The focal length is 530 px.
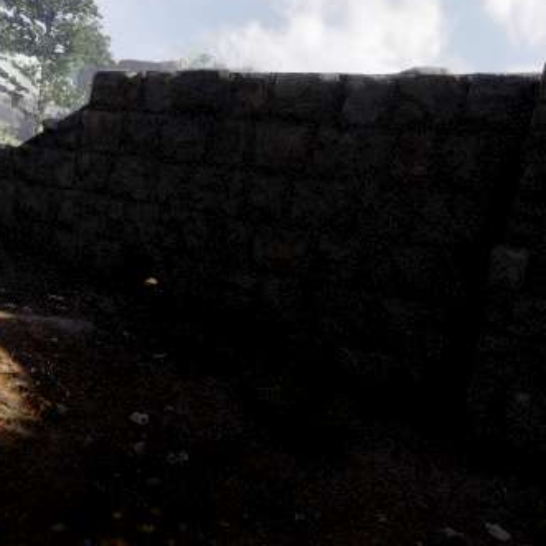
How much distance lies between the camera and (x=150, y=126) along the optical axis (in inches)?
231

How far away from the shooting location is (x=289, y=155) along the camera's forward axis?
5.13 m

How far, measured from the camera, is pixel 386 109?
15.6 feet

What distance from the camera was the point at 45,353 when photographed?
3657 millimetres

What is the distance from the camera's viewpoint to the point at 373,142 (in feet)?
15.7

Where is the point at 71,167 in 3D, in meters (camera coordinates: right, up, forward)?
(-2.38, 1.22, 6.35)

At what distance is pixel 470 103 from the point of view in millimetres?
4436

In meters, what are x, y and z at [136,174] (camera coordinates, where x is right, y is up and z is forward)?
(-1.51, 1.07, 5.93)

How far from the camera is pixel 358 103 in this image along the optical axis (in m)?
4.87

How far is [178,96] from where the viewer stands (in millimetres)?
5706

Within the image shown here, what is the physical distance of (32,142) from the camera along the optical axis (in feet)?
21.9

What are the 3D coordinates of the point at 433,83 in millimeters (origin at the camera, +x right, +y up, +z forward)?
(1333, 1562, 4591)
